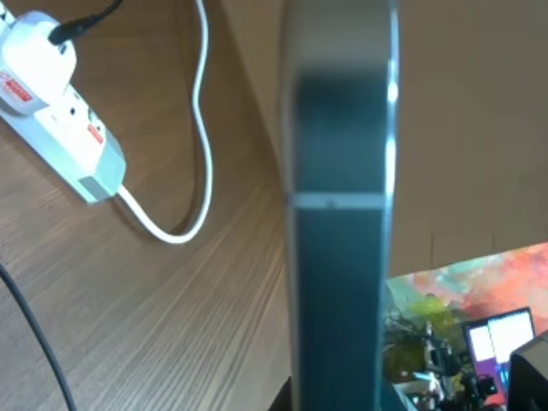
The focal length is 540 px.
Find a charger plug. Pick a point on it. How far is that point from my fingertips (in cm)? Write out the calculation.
Where the fingertips would meet: at (337, 407), depth ~ 9.5 cm
Charger plug: at (25, 65), depth ~ 34.5 cm
Forward = object depth - fingertip depth = 34.5 - 9.5 = 25.0 cm
Right of the fingertips ~ -20.3 cm
Down from the fingertips ~ -13.1 cm
Straight-line distance = sqrt(forward**2 + right**2 + down**2) = sqrt(25.0**2 + (-20.3)**2 + (-13.1)**2) = 34.8 cm
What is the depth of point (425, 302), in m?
2.638
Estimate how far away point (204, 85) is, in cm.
73.4
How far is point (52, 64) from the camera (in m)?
0.362
